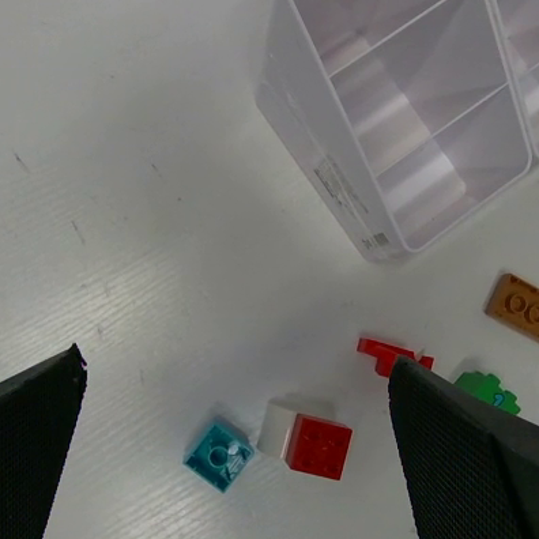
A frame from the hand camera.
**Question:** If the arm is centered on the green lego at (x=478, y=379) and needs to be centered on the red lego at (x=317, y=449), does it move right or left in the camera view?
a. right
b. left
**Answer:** b

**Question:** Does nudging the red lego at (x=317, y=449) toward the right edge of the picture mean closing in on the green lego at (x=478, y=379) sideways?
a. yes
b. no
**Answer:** a

